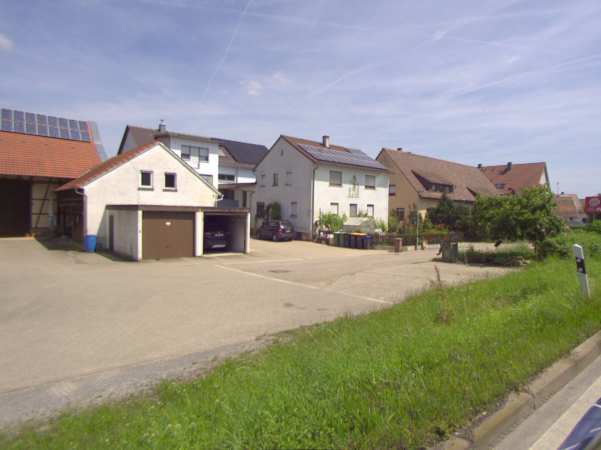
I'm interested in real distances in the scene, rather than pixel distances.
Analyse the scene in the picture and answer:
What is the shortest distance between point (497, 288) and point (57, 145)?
1381 inches

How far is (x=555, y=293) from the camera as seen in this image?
742cm

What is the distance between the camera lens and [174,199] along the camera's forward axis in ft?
79.2

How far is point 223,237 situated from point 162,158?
6.92 metres

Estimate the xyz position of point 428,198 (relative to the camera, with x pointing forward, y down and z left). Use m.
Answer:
(43.00, -2.92, -14.82)

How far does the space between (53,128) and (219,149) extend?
1544 centimetres

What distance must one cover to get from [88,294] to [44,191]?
25.4m

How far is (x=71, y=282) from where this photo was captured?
11546 millimetres

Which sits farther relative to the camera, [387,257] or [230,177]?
[230,177]

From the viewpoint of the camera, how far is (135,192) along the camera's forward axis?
2261cm

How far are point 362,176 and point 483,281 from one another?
26.0 m

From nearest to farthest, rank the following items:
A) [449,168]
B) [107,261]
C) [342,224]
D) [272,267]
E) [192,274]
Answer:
[192,274] < [272,267] < [107,261] < [342,224] < [449,168]

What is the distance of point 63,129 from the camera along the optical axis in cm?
3369

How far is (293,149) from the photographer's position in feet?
110

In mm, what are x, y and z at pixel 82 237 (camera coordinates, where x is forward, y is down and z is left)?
(21316, 670, 12344)

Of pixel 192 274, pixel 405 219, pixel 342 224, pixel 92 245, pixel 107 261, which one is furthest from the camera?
pixel 405 219

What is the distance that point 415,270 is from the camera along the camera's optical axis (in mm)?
15067

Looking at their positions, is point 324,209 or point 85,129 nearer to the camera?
point 324,209

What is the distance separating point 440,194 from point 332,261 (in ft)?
99.1

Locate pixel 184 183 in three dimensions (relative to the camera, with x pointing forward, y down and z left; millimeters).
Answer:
(24530, -2612, 7553)

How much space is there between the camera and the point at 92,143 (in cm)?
3424

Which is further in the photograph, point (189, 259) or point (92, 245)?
point (92, 245)

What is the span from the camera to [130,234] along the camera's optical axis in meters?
17.8
